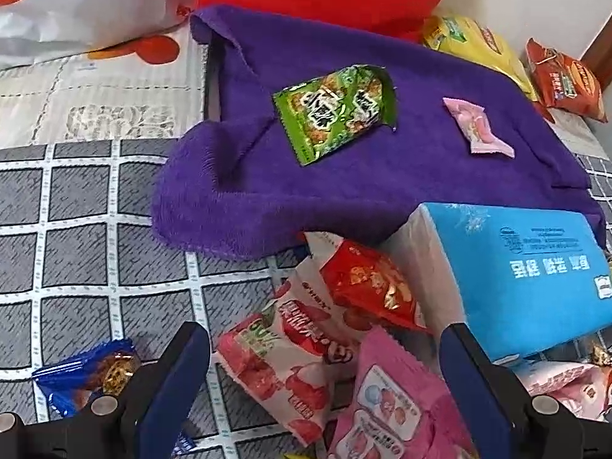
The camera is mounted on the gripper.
Side to side, the width of the green packet at (322, 112) is about 0.048 metres.
